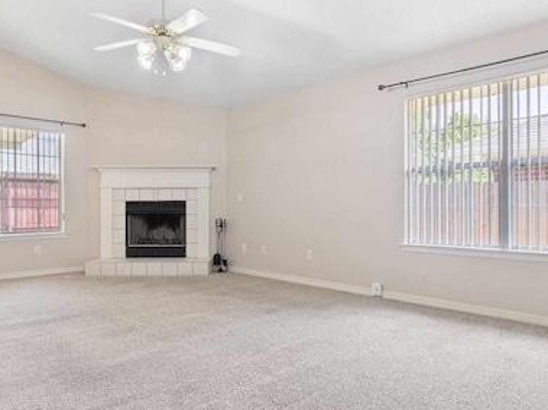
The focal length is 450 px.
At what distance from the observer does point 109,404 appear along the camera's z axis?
220 cm

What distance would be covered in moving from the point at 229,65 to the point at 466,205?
9.91ft

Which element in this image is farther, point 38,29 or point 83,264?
point 83,264

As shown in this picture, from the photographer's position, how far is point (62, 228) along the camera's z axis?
252 inches

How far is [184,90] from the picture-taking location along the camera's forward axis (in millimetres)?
6215

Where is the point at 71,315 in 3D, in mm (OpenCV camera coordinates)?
(-1820, 993, 3975)

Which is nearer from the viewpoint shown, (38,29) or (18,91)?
(38,29)

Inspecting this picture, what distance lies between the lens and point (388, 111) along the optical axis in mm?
4794

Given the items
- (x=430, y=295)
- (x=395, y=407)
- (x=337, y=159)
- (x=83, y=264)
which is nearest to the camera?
(x=395, y=407)

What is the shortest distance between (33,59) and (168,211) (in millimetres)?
2732

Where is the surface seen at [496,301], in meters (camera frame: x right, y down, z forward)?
(1.98, 0.86, 4.01)

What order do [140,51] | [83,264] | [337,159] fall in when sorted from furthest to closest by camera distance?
[83,264] > [337,159] > [140,51]

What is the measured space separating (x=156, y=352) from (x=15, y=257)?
4.03 m

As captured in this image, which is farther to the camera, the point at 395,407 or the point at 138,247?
the point at 138,247

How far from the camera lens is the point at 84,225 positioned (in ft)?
21.6

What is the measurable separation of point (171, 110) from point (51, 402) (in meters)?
5.22

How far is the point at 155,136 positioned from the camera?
22.3 feet

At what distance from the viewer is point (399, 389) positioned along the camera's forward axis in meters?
2.42

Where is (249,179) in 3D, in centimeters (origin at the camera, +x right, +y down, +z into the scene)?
(-36, -37, 653)

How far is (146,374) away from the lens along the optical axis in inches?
102

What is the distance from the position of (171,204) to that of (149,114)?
4.62ft

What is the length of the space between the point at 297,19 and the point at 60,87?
4020 millimetres

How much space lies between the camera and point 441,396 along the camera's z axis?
7.65 feet
